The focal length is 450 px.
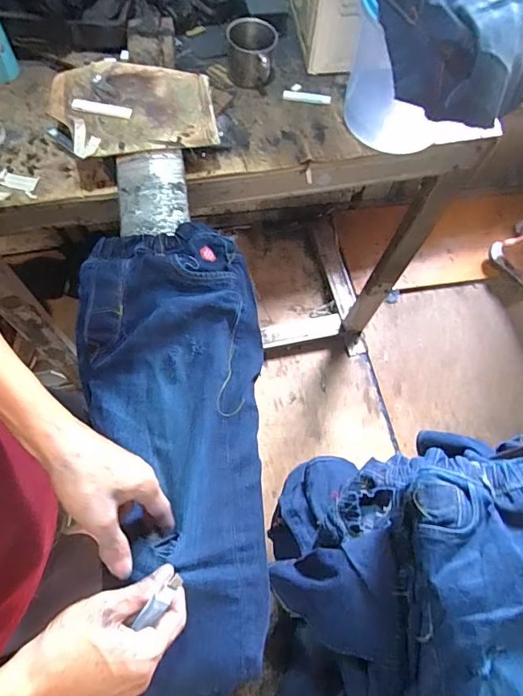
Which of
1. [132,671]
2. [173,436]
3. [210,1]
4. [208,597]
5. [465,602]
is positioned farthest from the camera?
[210,1]

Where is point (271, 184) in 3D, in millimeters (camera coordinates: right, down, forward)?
(14, -281, 760)

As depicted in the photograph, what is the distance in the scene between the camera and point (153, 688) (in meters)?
0.441

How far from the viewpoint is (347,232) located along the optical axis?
177.1 centimetres

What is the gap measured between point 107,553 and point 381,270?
100.2 cm

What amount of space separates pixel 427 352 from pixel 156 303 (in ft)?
4.210

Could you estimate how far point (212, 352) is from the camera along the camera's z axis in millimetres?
519

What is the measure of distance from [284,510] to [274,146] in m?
0.802

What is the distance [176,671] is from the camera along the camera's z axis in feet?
1.406

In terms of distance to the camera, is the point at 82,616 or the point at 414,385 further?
the point at 414,385

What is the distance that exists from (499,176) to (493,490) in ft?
5.155

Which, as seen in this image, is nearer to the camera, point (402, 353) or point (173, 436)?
point (173, 436)

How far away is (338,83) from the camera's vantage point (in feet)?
2.634

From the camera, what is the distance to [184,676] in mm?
431

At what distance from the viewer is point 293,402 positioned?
1476 mm

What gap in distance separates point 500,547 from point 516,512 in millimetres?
55

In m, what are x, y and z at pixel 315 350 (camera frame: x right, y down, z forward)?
(0.176, 0.005, 1.529)

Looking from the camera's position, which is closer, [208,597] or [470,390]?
[208,597]

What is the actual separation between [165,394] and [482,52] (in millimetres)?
546

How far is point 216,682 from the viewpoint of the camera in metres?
0.436

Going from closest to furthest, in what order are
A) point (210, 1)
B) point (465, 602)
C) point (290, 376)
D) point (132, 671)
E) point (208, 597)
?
point (132, 671) → point (208, 597) → point (465, 602) → point (210, 1) → point (290, 376)

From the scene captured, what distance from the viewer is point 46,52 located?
752 mm

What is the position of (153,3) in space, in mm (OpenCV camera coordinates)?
(-208, -655, 818)
